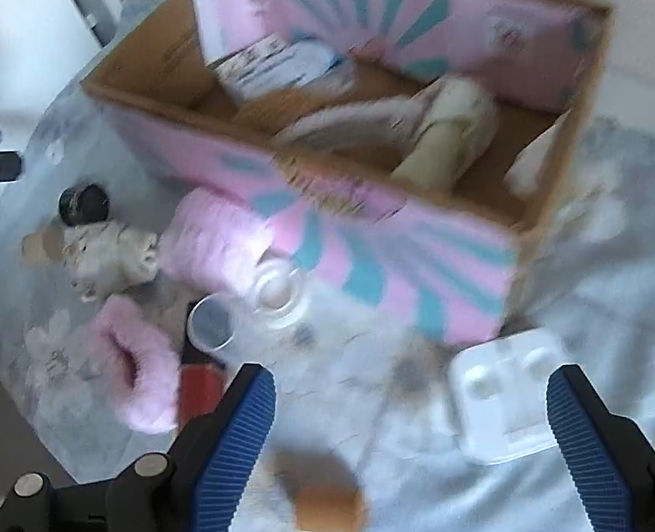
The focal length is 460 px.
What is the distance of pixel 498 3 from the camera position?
0.223 meters

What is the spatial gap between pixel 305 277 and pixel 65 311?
0.672 ft

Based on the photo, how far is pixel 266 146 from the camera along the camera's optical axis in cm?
18.7

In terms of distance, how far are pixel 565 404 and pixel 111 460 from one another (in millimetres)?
268

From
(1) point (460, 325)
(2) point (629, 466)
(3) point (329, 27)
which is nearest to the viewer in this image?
(2) point (629, 466)

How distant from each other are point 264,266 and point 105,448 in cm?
16.2

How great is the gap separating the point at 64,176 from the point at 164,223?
0.167 metres

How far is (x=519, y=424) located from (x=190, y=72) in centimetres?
35.2

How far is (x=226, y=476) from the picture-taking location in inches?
3.34

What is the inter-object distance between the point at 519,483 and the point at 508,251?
0.396 feet

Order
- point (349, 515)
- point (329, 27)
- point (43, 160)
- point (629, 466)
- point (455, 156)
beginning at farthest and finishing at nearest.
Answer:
1. point (43, 160)
2. point (329, 27)
3. point (455, 156)
4. point (349, 515)
5. point (629, 466)

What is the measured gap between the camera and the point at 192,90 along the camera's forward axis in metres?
0.360

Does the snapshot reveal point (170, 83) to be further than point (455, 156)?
Yes

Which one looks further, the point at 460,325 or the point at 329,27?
the point at 329,27

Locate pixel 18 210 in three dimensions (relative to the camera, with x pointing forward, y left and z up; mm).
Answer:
(397, 329, 51)

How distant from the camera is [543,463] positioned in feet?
0.618

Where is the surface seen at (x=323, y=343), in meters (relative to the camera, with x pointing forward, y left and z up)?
(0.250, 0.003, -0.042)

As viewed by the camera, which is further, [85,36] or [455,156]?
[85,36]

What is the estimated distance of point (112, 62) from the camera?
0.291 metres

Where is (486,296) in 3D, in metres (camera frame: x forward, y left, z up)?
(0.185, -0.067, -0.013)

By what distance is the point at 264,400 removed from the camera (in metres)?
0.109

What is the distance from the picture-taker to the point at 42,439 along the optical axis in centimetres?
27.2

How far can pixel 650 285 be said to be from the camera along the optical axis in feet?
0.686
